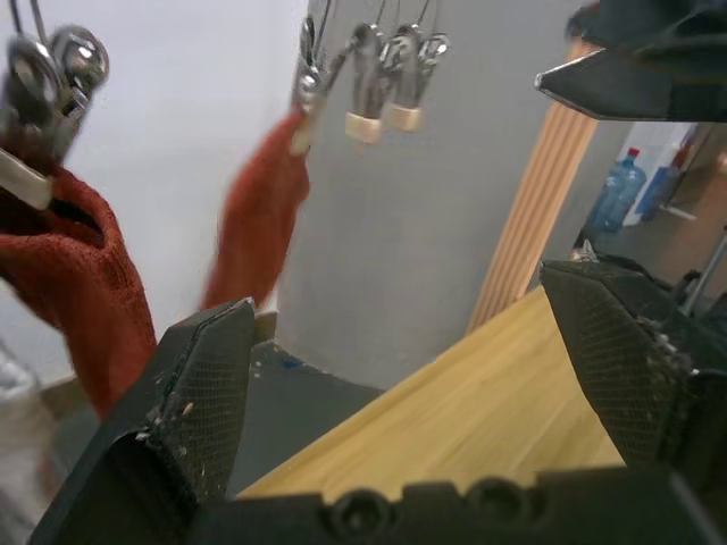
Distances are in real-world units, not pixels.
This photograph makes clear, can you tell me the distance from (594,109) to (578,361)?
0.327 ft

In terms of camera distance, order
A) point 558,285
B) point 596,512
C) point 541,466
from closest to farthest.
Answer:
point 596,512 < point 558,285 < point 541,466

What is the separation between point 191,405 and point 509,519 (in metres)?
0.048

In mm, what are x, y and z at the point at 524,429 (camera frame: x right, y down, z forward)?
(131, 136, 380)

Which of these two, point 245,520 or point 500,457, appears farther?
point 500,457

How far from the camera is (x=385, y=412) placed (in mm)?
357

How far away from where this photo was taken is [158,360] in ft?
0.240

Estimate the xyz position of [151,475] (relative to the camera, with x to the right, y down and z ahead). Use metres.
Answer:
(-0.030, 0.029, 0.062)

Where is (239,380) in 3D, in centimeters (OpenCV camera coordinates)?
(-2.8, 2.4, 9.5)

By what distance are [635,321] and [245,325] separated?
7.9 centimetres

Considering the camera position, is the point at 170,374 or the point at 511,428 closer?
the point at 170,374

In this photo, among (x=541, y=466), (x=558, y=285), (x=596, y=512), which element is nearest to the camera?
(x=596, y=512)

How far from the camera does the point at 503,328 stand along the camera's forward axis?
0.499 m

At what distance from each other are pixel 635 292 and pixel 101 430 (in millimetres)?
87

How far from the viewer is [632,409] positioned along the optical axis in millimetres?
73

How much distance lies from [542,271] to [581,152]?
0.350 m

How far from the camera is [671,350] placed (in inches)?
2.53

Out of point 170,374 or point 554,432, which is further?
point 554,432

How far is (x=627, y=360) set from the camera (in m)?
0.073

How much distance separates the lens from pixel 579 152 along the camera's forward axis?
408 mm

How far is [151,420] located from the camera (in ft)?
0.200

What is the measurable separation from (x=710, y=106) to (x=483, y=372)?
1.078 ft

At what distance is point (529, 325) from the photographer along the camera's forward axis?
0.519 metres
